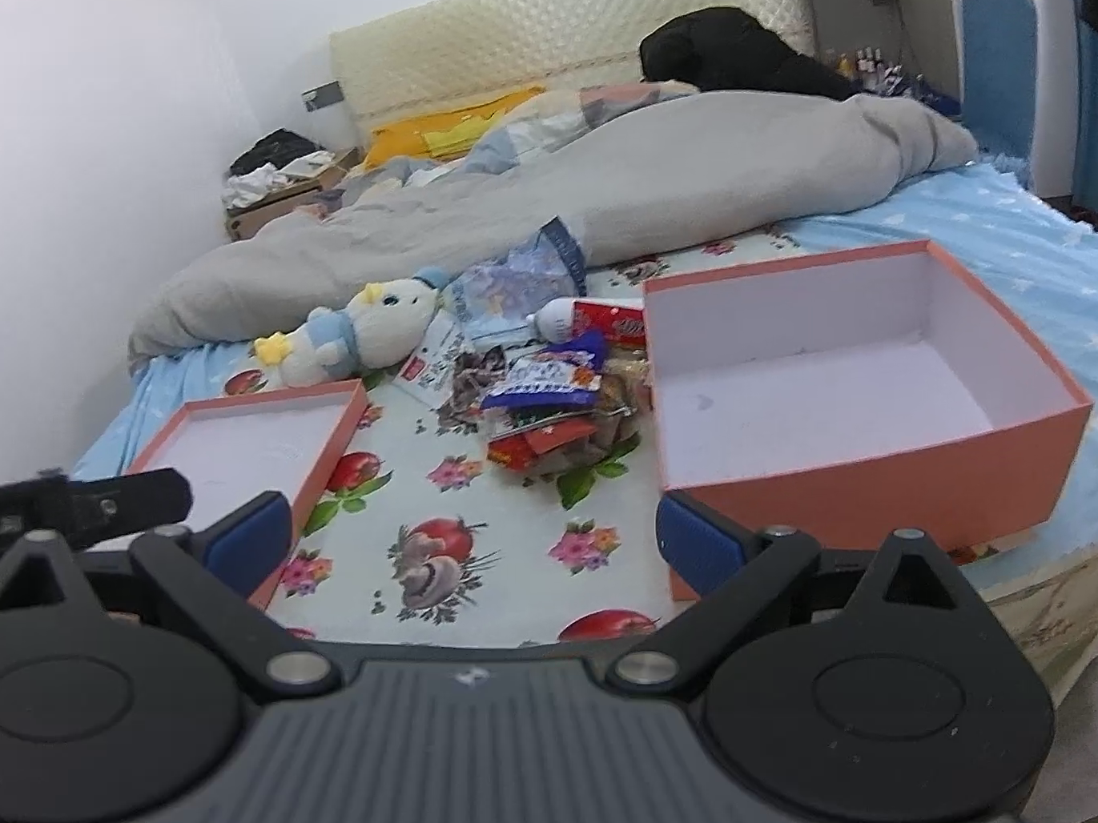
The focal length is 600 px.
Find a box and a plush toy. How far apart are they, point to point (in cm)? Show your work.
Box: at (850, 396), depth: about 50.8 cm
Plush toy: at (383, 324), depth: about 75.5 cm
Offset in the image plane: about 49.8 cm
Depth offset = 75.5 - 50.8 = 24.7 cm
Straight-line distance = sqrt(offset in the image plane^2 + depth offset^2) = sqrt(49.8^2 + 24.7^2) = 55.6 cm
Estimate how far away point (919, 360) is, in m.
0.506
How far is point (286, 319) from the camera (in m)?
0.965
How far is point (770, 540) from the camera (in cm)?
8.4
